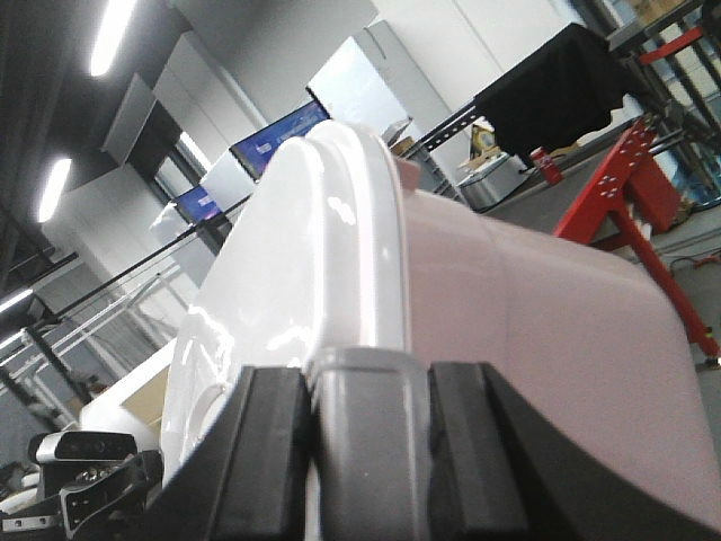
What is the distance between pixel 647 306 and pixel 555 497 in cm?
17.6

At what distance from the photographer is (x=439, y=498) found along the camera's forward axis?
84 mm

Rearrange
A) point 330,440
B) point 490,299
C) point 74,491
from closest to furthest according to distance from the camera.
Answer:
point 330,440, point 490,299, point 74,491

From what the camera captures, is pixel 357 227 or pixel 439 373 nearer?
pixel 439 373

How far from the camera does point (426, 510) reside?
93 millimetres

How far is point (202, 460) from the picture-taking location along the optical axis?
0.08 meters

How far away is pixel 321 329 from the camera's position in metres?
0.14

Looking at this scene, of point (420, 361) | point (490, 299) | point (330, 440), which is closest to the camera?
point (330, 440)

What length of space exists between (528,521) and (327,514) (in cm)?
3.5

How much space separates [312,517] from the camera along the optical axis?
0.10 meters

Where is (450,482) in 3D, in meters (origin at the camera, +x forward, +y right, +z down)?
(0.079, 0.013, 0.033)

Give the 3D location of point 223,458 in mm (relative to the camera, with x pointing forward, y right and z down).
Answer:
(80, -20, 30)

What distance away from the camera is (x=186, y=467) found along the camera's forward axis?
81mm

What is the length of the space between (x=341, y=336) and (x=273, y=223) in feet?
0.24

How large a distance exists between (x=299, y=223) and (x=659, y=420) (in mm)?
151

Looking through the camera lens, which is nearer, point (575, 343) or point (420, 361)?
point (420, 361)

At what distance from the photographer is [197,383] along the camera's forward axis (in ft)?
0.77

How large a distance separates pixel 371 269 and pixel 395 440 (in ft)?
0.18

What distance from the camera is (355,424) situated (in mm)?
99

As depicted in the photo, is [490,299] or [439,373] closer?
[439,373]

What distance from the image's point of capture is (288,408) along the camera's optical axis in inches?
3.59

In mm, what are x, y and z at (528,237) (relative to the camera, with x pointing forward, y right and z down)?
(210, 64, -5)

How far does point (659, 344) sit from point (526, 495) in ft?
0.57
